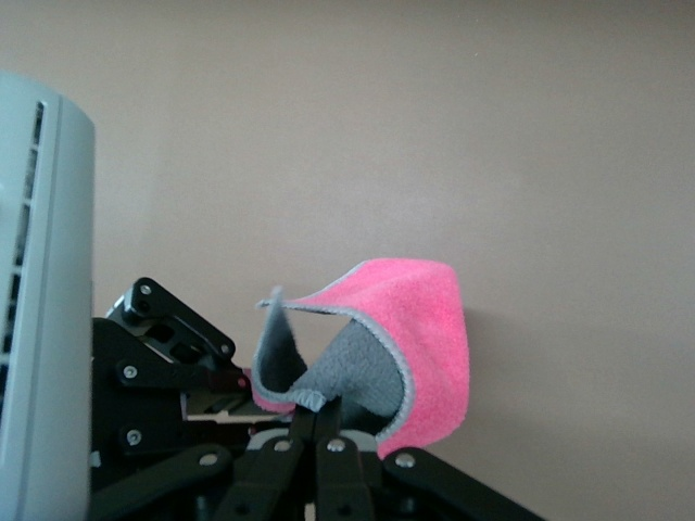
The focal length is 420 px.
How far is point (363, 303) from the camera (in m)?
0.176
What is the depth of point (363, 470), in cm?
11.2
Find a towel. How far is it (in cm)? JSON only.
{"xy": [396, 363], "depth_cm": 16.7}
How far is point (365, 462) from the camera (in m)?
0.116
